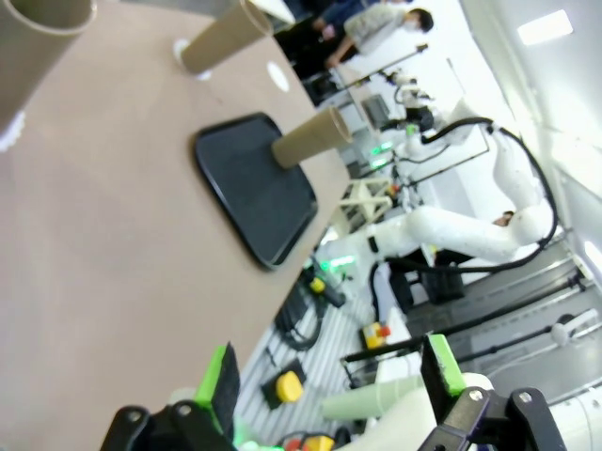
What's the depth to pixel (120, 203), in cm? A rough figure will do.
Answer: 36 cm
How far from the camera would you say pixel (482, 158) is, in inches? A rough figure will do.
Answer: 119 in
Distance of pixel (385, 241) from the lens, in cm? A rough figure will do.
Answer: 105 cm
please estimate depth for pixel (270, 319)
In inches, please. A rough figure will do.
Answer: 20 in
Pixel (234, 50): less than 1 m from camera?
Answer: yes
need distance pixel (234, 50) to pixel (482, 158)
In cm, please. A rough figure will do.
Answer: 316 cm
